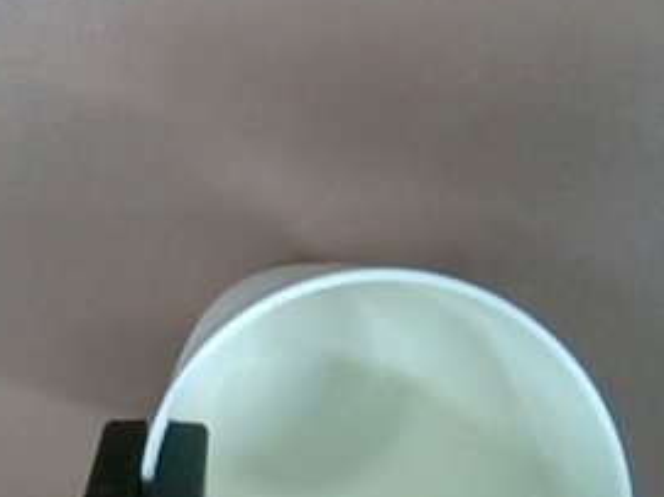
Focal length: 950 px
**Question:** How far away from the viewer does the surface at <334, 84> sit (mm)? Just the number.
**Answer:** 234

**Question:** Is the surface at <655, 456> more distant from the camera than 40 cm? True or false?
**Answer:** false

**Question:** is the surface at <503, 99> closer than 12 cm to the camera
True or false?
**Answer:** false

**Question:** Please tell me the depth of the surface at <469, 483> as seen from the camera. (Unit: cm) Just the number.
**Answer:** 20.2

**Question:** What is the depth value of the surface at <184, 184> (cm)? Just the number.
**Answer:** 23.7

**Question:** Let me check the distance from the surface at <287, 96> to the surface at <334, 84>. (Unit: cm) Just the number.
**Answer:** 1.2

